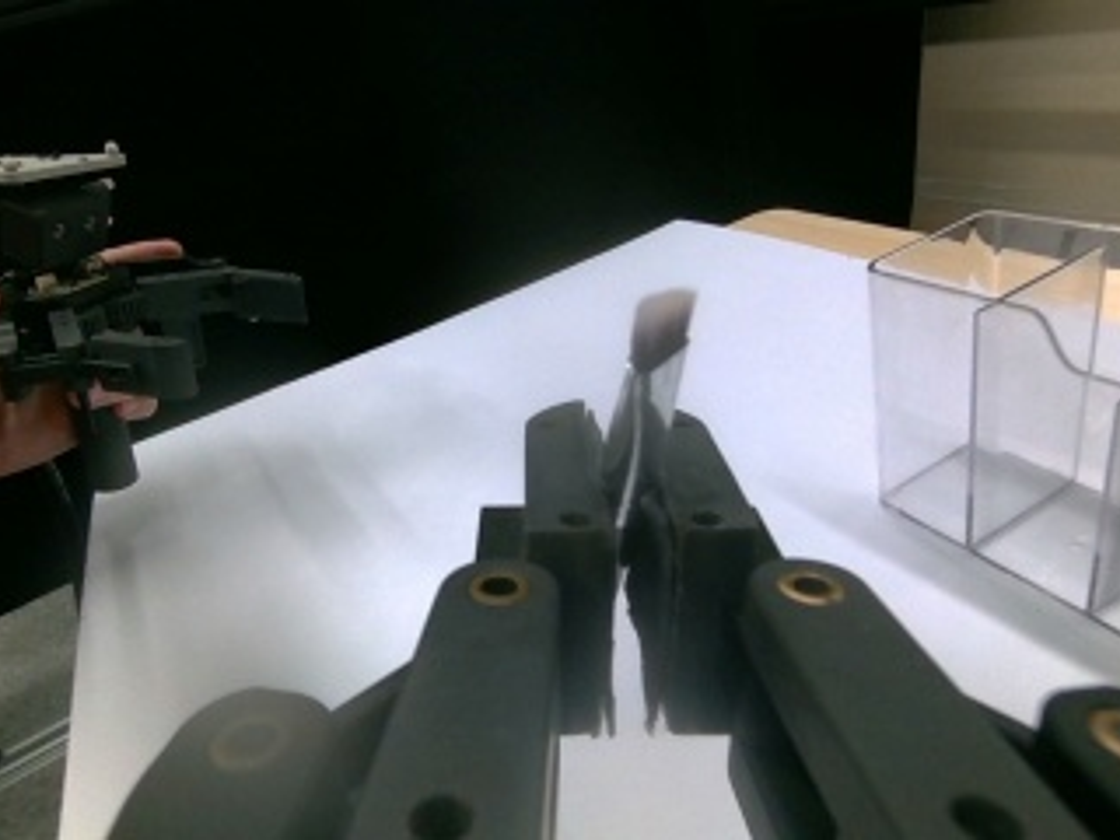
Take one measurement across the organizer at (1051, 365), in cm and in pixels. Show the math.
True size ≈ 12.6 cm
Edges: (1071, 223), (1079, 615)
Size in pixels = √((1079 − 1071)² + (615 − 223)²) = 392 px
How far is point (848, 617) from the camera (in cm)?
6.5
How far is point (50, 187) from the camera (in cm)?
33.2
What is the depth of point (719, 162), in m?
1.140
